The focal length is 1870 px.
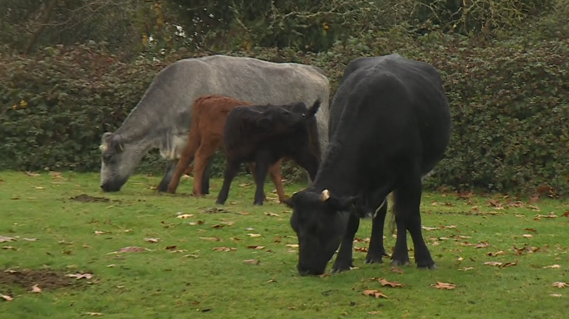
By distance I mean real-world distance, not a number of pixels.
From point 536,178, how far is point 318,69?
4.89m

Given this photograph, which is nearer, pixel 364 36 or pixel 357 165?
pixel 357 165

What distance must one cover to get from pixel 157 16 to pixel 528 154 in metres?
20.9

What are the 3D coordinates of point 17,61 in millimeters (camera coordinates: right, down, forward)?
(-5568, -2047, 38969)

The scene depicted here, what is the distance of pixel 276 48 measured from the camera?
131 feet

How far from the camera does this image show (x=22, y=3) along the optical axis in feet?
195

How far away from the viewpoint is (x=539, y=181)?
1231 inches

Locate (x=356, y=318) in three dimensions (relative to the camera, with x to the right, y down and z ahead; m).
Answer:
(0.50, 1.11, 13.04)

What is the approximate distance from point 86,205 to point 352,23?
2193 centimetres

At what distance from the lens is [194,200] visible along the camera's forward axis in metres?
26.8

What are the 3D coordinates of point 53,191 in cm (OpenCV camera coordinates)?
(-359, 51, 2900)

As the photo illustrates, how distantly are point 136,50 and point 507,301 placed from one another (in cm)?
3803

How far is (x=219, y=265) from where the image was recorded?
54.3 ft

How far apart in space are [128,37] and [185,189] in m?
29.6

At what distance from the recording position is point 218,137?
2762cm

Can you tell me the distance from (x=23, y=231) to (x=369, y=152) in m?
5.47

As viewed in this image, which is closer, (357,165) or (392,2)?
(357,165)

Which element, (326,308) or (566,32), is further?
(566,32)

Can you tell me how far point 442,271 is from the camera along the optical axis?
1652cm

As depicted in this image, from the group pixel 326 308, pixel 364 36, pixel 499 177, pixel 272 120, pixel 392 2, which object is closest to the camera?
pixel 326 308

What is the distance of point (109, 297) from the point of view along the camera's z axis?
13891 millimetres

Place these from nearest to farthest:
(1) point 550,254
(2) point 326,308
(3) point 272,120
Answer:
(2) point 326,308 → (1) point 550,254 → (3) point 272,120

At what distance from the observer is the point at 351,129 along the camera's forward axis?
1582cm
